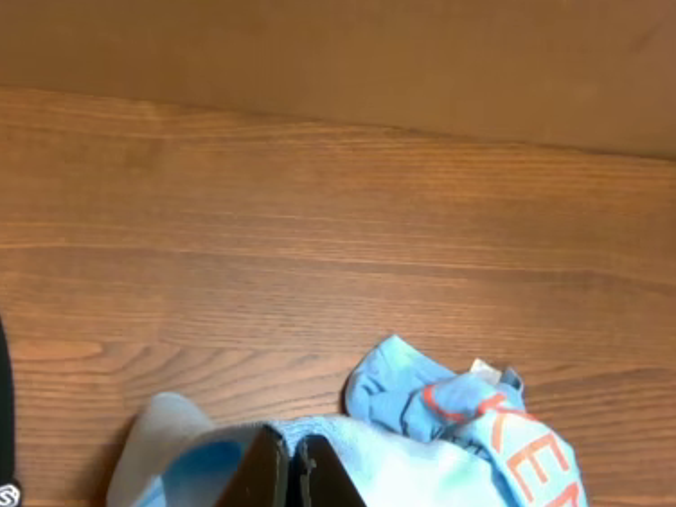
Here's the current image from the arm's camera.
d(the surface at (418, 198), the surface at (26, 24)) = 400 mm
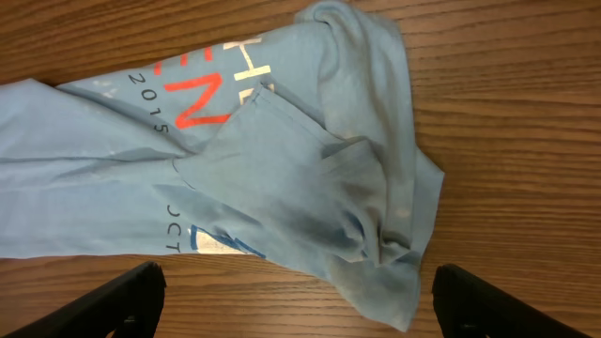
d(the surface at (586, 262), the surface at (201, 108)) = 331 mm
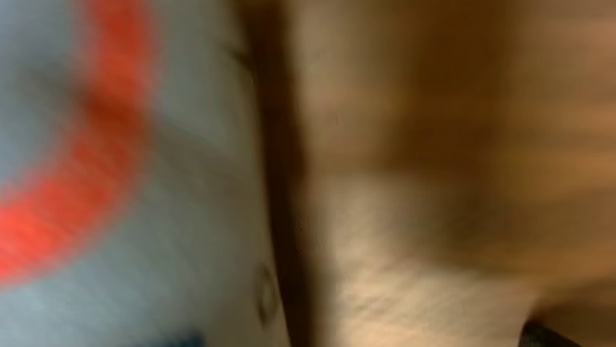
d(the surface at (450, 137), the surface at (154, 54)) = 53 mm
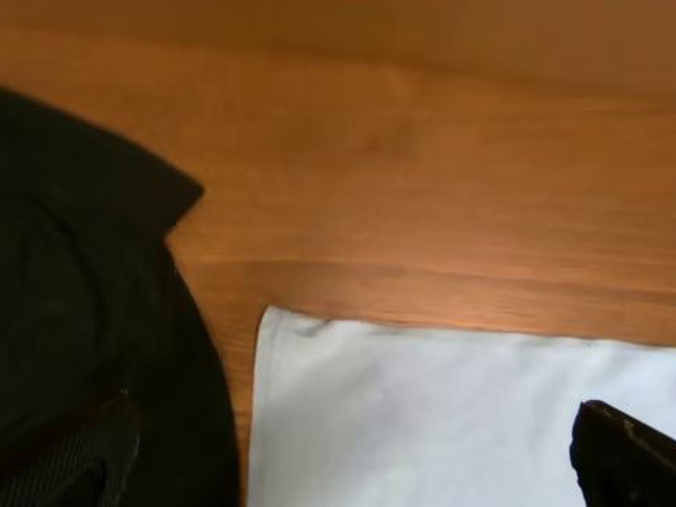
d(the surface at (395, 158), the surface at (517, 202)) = 96 mm
